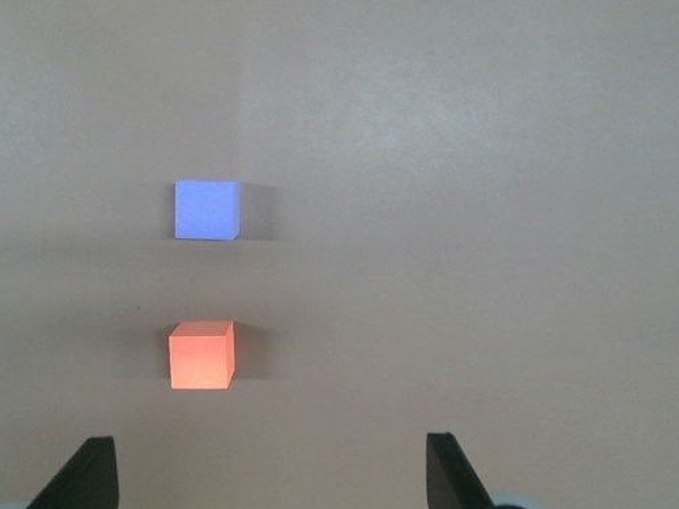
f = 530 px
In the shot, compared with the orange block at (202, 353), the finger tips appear lower.
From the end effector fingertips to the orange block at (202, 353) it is 422mm.
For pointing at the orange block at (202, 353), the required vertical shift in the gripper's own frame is down.
